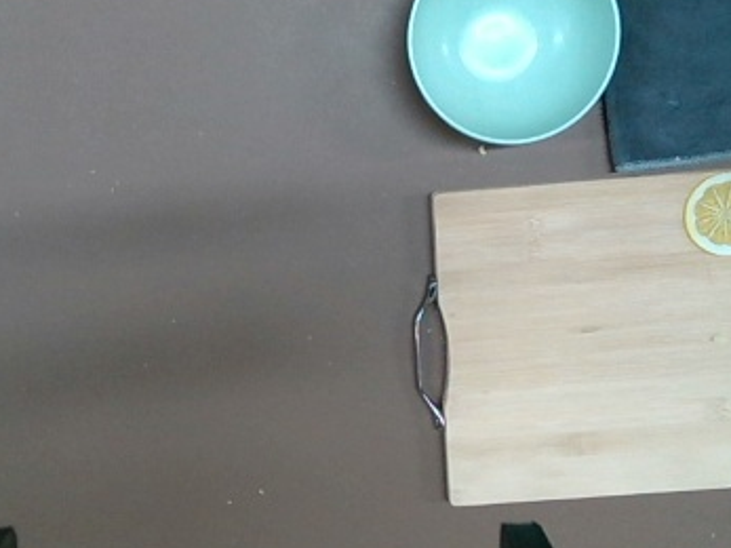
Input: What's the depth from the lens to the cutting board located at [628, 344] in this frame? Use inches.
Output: around 23.8 inches
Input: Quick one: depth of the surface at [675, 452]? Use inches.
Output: around 24.5 inches
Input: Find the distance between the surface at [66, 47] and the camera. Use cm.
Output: around 54.8 centimetres
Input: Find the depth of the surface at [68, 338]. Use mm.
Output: around 592 millimetres
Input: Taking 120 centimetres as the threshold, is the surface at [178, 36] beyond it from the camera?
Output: no
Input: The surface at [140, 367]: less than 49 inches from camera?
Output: yes
